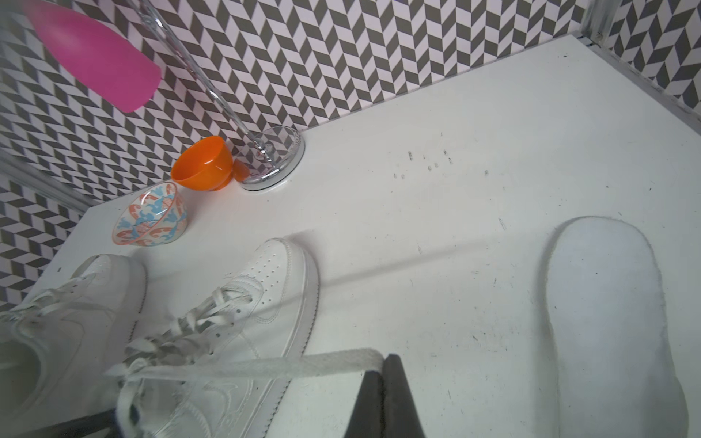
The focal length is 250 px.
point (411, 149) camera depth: 0.385m
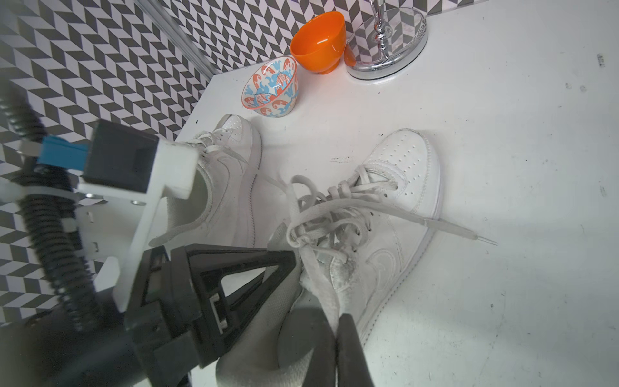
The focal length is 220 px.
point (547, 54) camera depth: 0.265m
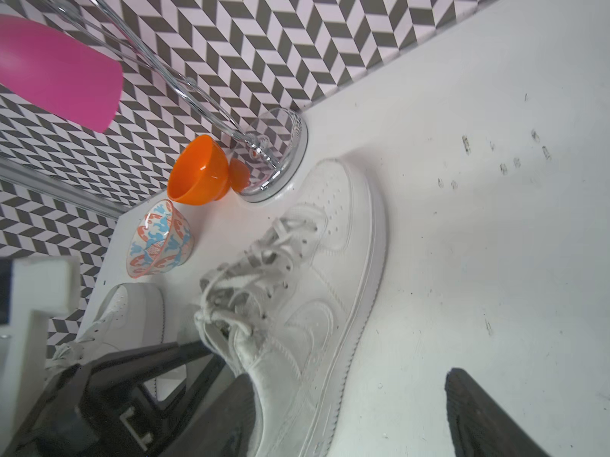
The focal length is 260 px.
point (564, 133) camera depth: 0.190m
